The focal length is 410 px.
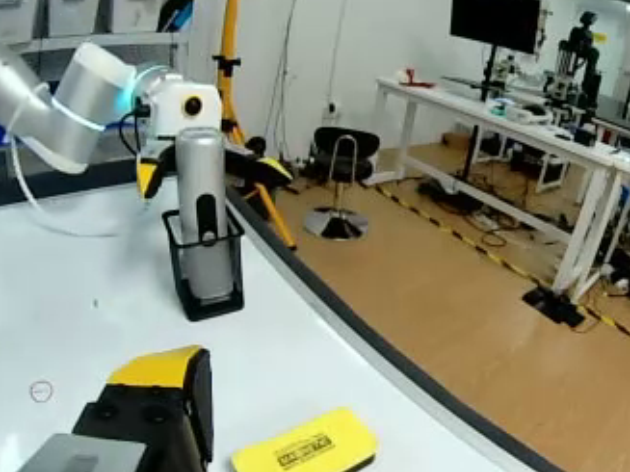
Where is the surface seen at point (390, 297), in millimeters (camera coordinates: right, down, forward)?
(323, 274, 1766)

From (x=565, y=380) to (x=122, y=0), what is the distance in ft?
8.056

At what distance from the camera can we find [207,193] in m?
0.388

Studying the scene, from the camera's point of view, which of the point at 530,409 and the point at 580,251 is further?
the point at 580,251

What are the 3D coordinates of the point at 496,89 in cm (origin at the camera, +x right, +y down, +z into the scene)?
(114.4, -94.9, 230.9)

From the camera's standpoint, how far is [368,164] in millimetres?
1990

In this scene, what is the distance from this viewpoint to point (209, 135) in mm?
372

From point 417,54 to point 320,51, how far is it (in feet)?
3.330

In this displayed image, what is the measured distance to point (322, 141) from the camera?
1918mm

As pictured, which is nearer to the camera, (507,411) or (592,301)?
(507,411)

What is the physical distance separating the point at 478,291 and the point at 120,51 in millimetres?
2333

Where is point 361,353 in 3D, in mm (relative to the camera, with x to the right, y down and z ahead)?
(43, 122, 411)

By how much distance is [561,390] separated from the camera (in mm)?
1232

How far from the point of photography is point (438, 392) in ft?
1.222

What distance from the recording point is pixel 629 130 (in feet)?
6.565

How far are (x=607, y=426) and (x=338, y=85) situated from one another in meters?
2.832

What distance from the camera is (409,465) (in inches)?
11.55

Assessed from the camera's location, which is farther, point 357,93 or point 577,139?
point 357,93

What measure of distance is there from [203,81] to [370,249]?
146.0cm

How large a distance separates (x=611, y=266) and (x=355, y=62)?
238.4 centimetres

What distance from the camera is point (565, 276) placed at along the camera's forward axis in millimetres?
1689

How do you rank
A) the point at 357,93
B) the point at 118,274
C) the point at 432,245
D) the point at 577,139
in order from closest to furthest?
1. the point at 118,274
2. the point at 577,139
3. the point at 432,245
4. the point at 357,93

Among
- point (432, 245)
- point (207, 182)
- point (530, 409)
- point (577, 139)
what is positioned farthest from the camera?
point (432, 245)
